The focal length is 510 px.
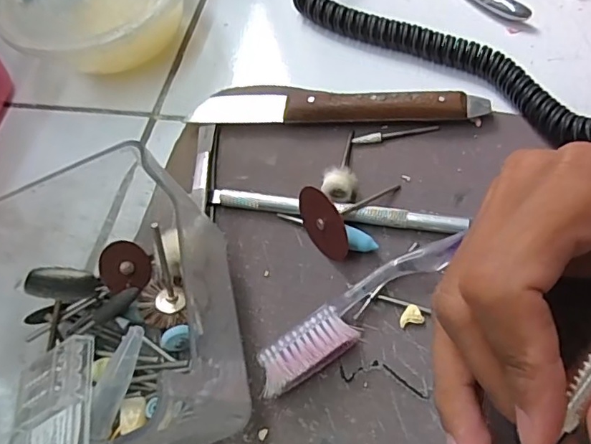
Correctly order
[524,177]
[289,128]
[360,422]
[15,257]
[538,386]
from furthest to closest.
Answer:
[289,128]
[15,257]
[360,422]
[524,177]
[538,386]

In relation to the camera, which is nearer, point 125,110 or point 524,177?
point 524,177

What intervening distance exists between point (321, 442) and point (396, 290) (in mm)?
65

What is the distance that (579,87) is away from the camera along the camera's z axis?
24.6 centimetres

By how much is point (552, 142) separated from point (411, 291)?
100mm

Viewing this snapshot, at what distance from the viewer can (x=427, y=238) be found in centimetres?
22.3

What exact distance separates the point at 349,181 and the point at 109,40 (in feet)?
0.457

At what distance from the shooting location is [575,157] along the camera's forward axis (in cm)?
13.0

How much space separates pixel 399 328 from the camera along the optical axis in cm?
20.8

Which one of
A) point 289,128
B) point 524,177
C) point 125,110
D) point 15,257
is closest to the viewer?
point 524,177

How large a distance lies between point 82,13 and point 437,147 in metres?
0.196

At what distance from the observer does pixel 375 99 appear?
246 mm

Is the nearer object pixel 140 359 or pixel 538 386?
pixel 538 386

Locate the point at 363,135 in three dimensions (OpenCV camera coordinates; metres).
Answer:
(0.035, -0.044, 0.252)

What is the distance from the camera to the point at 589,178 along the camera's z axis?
0.124 meters

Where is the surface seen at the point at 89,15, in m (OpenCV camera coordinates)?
(-0.104, -0.107, 0.277)

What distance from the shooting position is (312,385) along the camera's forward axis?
0.676 feet

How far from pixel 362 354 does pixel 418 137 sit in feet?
0.362

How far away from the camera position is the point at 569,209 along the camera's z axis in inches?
4.84

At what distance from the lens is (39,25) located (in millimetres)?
277

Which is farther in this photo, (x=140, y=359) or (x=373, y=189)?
(x=373, y=189)

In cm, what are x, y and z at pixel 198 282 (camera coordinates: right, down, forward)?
(-3.7, 2.4, 21.6)

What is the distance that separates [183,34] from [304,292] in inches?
7.13
